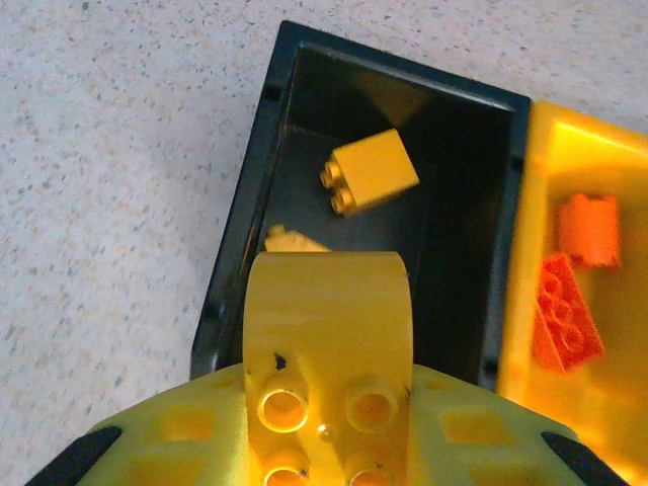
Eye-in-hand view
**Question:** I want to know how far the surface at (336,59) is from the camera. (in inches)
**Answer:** 6.6 inches

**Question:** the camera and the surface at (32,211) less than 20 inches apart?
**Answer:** yes

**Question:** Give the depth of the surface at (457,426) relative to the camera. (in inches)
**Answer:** 2.6 inches

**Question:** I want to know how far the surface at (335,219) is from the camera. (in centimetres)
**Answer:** 23.5 centimetres

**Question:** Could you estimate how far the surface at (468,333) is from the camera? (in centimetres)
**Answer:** 17.2 centimetres

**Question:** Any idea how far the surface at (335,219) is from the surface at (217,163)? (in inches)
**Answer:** 3.0 inches

